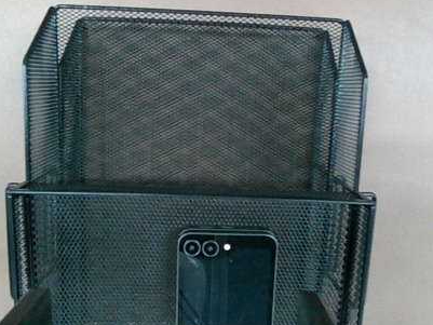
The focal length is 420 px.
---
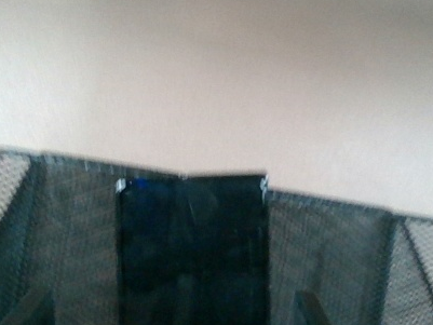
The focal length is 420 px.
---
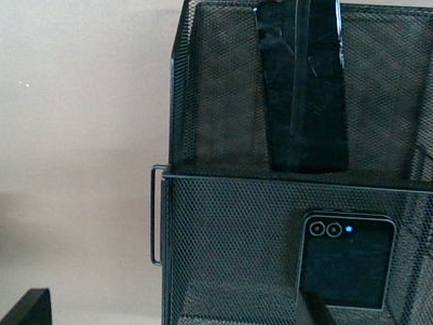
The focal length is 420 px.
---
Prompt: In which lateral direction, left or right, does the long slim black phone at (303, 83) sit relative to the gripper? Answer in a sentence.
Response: I'd say right.

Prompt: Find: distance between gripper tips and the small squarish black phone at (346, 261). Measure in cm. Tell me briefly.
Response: My estimate: 21.3 centimeters.

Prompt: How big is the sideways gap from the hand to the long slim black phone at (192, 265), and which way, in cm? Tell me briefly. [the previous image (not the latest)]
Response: Close to 0.5 centimeters to the right.

